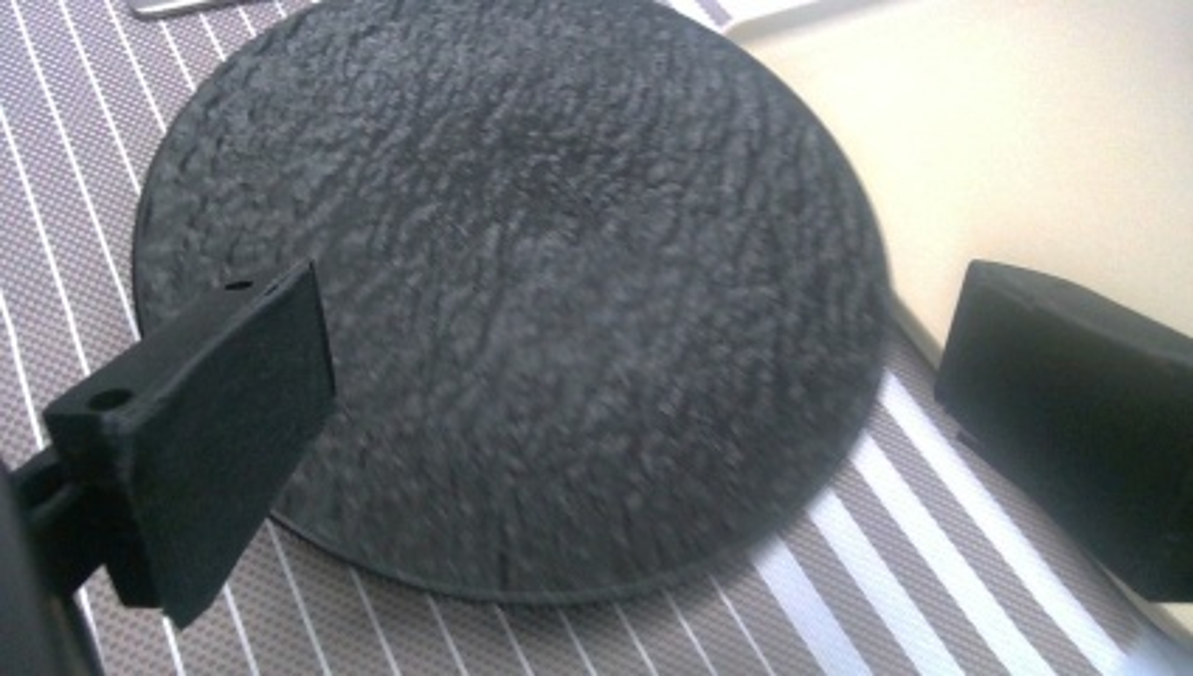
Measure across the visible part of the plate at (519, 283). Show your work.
Actual size ≈ 19.7 cm
Opposite edges: (136, 301), (884, 301)
Size in pixels = 884 − 136 = 748 px
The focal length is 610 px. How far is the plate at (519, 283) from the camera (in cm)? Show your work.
Depth = focal length × actual size ÷ size in pixels = 610 × 19.7 ÷ 748 = 16.1 cm
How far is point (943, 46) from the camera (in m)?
0.28
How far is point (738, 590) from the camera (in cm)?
15.8
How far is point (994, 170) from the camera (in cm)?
24.5
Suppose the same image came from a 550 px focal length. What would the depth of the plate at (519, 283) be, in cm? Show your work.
Depth = focal length × actual size ÷ size in pixels = 550 × 19.7 ÷ 748 = 14.5 cm
